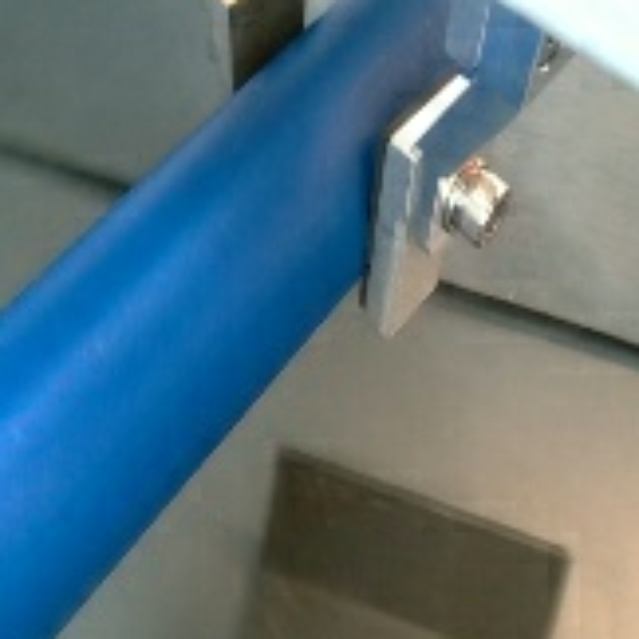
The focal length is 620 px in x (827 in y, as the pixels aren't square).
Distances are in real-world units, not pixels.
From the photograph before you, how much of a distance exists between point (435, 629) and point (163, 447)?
18.2 centimetres

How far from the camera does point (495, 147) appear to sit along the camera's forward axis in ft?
1.12

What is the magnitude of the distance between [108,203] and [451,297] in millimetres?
208

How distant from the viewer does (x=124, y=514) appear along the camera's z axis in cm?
10.5

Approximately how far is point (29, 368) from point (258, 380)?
43 mm

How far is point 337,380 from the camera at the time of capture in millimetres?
321

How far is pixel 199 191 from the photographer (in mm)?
119

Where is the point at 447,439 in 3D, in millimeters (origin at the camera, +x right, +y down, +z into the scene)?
(63, 45, 309)

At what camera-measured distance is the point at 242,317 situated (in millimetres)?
116

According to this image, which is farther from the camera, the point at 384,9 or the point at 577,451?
the point at 577,451

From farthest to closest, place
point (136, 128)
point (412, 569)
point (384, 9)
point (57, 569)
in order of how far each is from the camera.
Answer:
1. point (136, 128)
2. point (412, 569)
3. point (384, 9)
4. point (57, 569)

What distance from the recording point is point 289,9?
0.485ft

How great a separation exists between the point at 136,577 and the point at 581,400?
0.23 meters

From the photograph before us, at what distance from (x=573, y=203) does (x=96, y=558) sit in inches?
11.95

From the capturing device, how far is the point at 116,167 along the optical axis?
1.211 feet

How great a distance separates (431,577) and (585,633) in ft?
0.24

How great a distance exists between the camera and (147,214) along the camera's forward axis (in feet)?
0.38

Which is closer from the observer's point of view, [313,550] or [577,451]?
[313,550]

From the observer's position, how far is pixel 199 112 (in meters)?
0.36

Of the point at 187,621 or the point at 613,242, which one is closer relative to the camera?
the point at 187,621

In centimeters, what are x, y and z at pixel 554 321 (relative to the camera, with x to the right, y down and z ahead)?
(13.1, 0.1, 35.3)

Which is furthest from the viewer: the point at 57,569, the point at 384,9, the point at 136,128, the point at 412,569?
the point at 136,128

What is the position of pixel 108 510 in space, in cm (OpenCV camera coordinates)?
(-3.6, 2.4, 10.2)
